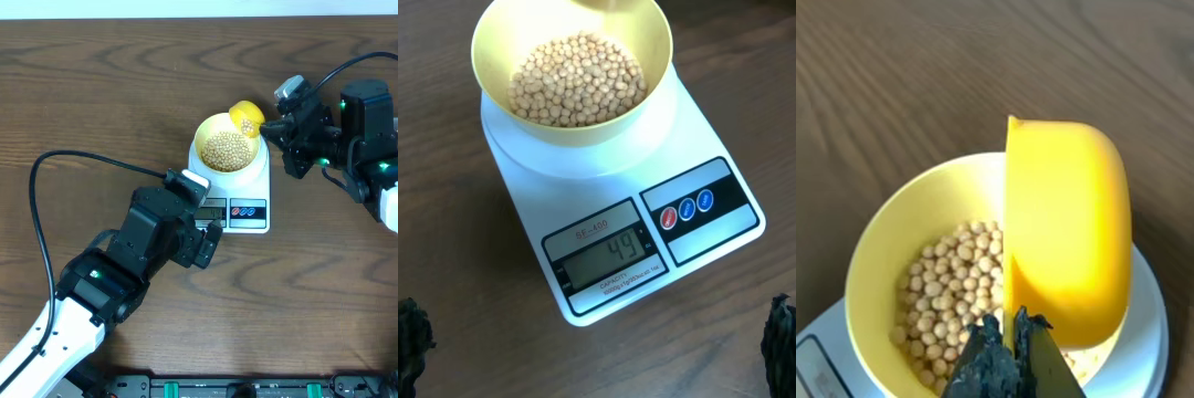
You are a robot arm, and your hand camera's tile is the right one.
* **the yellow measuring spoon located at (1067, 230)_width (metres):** 0.031
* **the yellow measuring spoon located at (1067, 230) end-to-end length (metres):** 0.057
